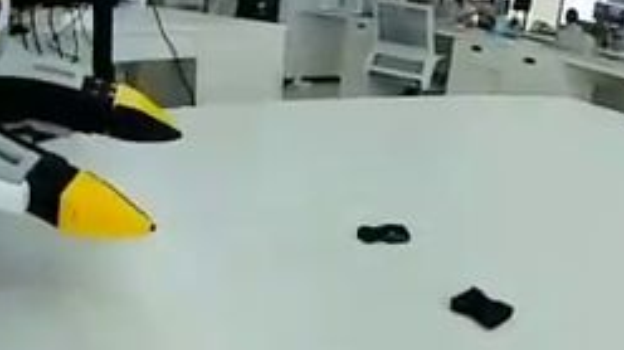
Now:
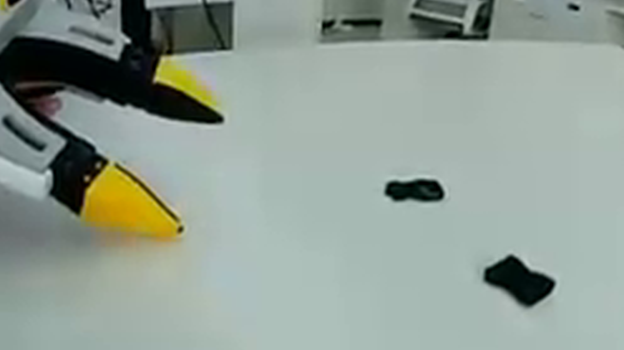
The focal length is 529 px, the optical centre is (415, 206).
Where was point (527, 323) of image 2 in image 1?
[491, 346]
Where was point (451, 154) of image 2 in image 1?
[415, 196]
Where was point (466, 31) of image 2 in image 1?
[424, 87]
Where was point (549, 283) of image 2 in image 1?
[508, 309]
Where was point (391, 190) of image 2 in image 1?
[361, 234]
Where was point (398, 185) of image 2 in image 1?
[368, 229]
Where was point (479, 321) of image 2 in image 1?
[444, 345]
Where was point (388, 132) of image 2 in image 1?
[353, 180]
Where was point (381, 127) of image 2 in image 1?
[346, 175]
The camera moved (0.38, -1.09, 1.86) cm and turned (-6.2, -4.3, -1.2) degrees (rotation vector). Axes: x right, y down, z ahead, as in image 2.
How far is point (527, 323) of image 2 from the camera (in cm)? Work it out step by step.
Same point in image 1: (491, 346)
Lens distortion: small
With the camera's turn undone = (491, 346) rotated by (6.2, 4.3, 1.2) degrees = (528, 290)
Disparity in y = 290 - 323 = -33 px
Pixels from centre = 290 - 206 = 84 px
Depth = (focal length * move down - pixels from centre * move ahead) / disparity = (529 * (-1.09) - 84 * 1.86) / (-33) = (-576.61 - 156.24) / (-33) = -732.85 / (-33) = 22.2 cm
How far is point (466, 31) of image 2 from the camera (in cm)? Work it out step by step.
Same point in image 1: (424, 87)
Lens distortion: too large to triangulate
Estimated depth ~ 323.8 cm
